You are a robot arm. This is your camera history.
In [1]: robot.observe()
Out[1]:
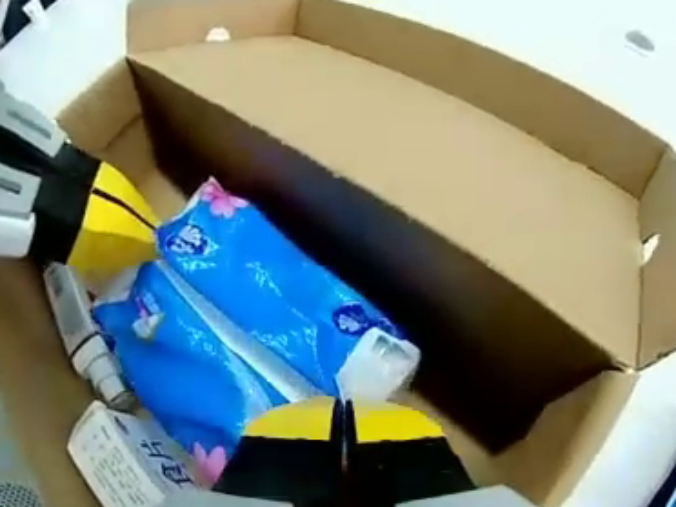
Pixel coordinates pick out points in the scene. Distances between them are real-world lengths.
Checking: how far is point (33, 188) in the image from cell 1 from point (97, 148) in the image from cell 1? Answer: 12.1 centimeters
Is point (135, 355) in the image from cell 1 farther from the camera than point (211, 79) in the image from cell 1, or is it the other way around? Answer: point (211, 79) in the image from cell 1
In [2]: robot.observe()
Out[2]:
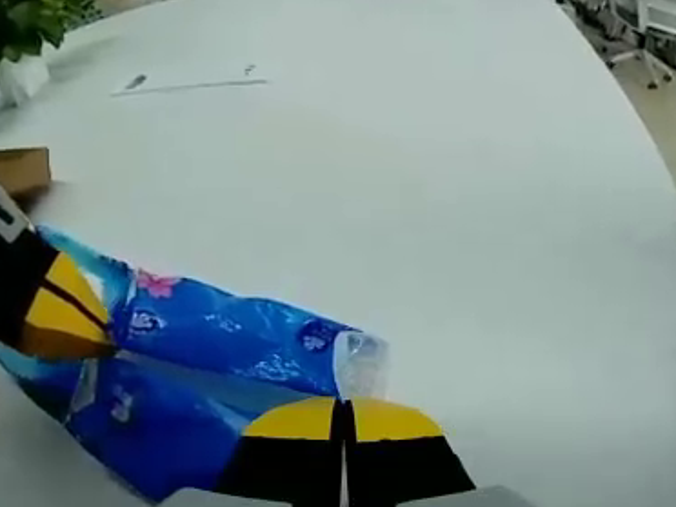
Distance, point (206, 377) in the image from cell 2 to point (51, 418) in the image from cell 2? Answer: 18.2 centimeters
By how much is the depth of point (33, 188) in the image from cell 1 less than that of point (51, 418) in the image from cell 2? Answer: 8.5 centimeters
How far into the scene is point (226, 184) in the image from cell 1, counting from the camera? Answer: 19.5 centimeters
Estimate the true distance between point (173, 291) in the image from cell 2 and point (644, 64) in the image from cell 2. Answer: 341.6 centimeters
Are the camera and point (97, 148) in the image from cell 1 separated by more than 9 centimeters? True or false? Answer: true
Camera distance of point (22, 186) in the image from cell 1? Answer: 10.6 centimeters
